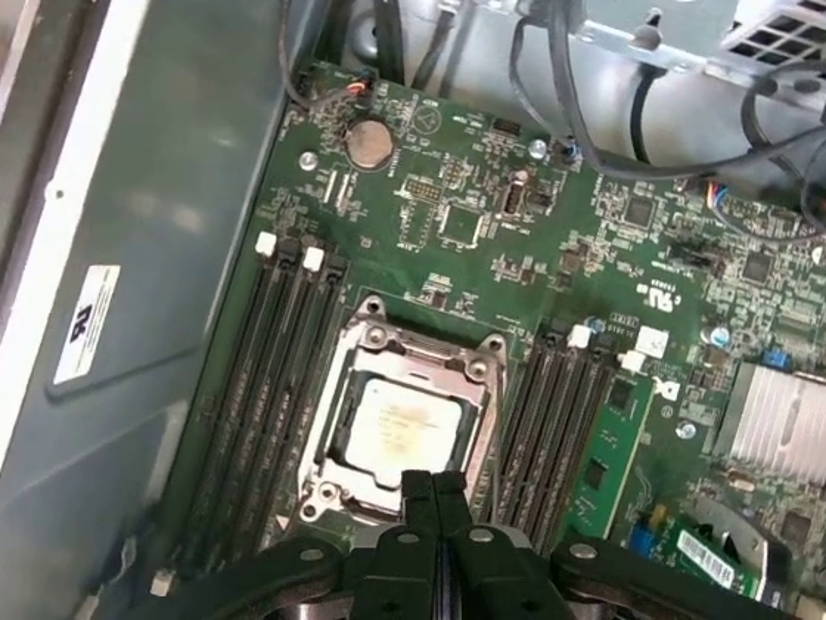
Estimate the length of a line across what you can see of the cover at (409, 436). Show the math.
Actual span: about 7.8 cm
Endpoints: (317, 407), (486, 462)
Span in pixels = sqrt((486 - 317)^2 + (462 - 407)^2) = 178 px
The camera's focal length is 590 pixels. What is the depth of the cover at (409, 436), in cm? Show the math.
Distance from the camera = focal length * actual span / span in pixels = 590 * 7.8 / 178 = 25.9 cm
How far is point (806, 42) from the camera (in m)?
0.240
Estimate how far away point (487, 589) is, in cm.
9.2
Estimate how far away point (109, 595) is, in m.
0.228
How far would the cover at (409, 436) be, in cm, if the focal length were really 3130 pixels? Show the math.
Distance from the camera = focal length * actual span / span in pixels = 3130 * 7.8 / 178 = 137.2 cm
